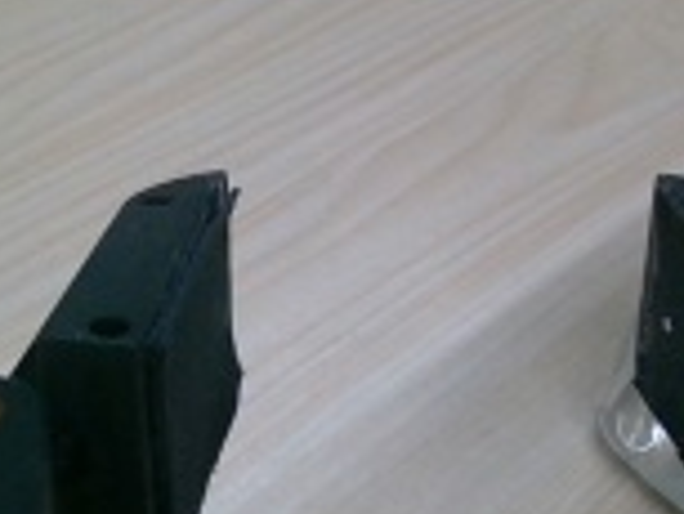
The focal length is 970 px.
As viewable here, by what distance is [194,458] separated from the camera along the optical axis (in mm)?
86

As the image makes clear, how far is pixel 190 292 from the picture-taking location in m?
0.085

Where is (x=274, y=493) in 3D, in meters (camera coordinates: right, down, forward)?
(-0.015, 0.054, 0.221)

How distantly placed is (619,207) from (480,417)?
8.9 cm

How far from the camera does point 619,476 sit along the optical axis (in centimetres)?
22.8

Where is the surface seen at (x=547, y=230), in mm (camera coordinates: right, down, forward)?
(60, -8, 280)

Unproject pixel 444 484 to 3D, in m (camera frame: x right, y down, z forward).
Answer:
(0.024, 0.053, 0.224)

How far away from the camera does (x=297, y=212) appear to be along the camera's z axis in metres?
0.280

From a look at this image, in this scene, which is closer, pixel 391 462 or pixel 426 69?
pixel 391 462

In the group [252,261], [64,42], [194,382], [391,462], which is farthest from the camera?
[64,42]

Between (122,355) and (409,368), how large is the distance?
0.573ft

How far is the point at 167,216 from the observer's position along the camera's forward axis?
0.319ft

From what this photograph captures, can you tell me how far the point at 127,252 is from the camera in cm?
9.0

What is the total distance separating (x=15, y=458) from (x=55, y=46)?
280 mm

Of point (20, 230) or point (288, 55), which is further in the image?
point (288, 55)

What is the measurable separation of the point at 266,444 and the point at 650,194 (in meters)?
0.143

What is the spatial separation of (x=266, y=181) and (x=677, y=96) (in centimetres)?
14.5

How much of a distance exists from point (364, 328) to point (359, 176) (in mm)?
57

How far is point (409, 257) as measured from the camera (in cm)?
27.0

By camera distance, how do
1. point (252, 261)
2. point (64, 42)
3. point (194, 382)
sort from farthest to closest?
point (64, 42), point (252, 261), point (194, 382)

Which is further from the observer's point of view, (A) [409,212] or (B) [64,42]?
(B) [64,42]

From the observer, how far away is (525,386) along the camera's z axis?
0.243 metres

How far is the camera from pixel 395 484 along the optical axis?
22.3 cm
